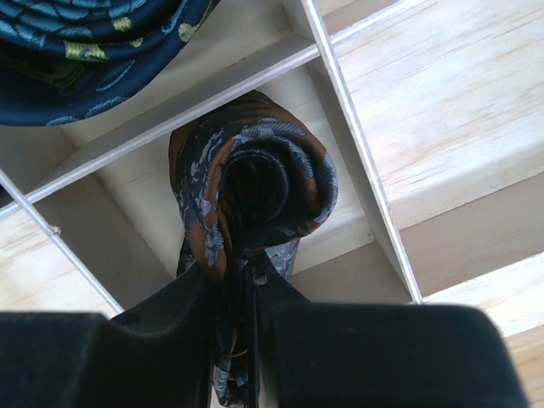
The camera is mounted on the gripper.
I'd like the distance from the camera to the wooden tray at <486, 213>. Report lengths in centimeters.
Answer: 17.8 cm
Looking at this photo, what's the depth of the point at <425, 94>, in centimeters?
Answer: 16.2 cm
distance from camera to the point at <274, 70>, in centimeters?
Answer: 10.7 cm
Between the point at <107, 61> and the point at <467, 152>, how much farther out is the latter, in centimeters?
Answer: 8.5 cm
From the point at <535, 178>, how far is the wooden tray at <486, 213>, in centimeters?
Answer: 3.1 cm
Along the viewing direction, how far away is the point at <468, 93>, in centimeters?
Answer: 16.3 cm
